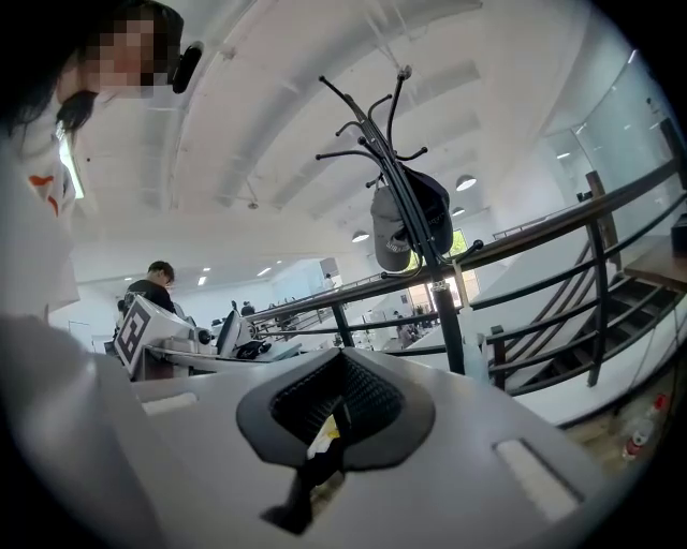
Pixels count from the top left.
direct distance the point at (435, 224)–the point at (399, 285) (m): 0.40
the point at (203, 186) observed depth (m): 2.30
depth to the point at (364, 174) (m): 3.77
the point at (399, 285) depth estimate (m): 0.75
range the point at (425, 280) to the point at (366, 168) (m): 3.90
the point at (425, 280) distance to camera (m): 0.67
